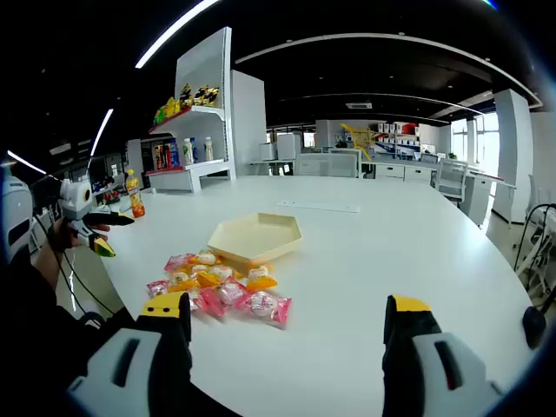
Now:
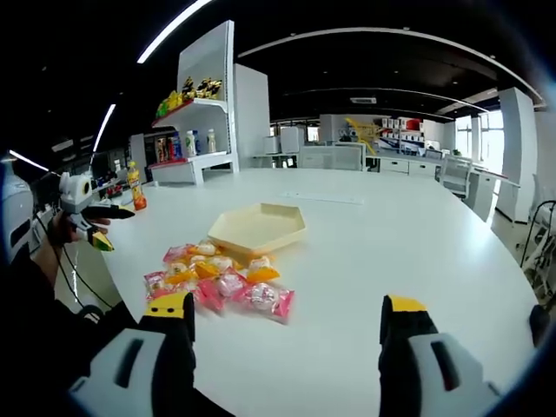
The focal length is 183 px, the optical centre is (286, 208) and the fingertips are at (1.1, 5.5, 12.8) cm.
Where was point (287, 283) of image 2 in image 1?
[285, 291]
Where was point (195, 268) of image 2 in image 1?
[196, 277]
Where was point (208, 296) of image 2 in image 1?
[209, 304]
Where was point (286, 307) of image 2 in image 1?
[284, 314]
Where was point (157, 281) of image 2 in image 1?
[160, 289]
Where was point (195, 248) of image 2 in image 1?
[195, 258]
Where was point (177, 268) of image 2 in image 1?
[179, 278]
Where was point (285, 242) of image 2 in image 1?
[282, 252]
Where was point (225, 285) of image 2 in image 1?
[226, 293]
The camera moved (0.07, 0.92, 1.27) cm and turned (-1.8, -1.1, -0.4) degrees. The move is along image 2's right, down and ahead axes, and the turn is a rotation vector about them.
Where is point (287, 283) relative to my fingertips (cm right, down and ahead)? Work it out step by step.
Same point in image 1: (285, 291)
Lens distortion: small
With the camera's turn undone = (285, 291) rotated by (1.8, 1.1, 0.4) degrees = (288, 284)
Disparity in x = 288 - 287 = 1 px, too small to triangulate
Depth by eye ~ 25.5 cm
Right of the camera ~ 0.2 cm
Down from the camera ~ 11.1 cm
From the fingertips = (right, down, depth) - fingertips = (0.2, 11.1, 25.5) - (1.1, 5.5, 12.8) = (-0.9, 5.6, 12.7) cm
Would the fingertips close on that exact spot? no
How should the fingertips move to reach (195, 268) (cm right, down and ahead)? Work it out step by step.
Same point in image 1: (196, 277)
Lens distortion: too large to triangulate
Depth by eye ~ 25.5 cm
Right of the camera ~ -14.5 cm
Down from the camera ~ 9.4 cm
From the fingertips = (right, down, depth) - fingertips = (-14.5, 9.4, 25.5) - (1.1, 5.5, 12.8) = (-15.6, 3.9, 12.7) cm
Would the fingertips close on that exact spot? no
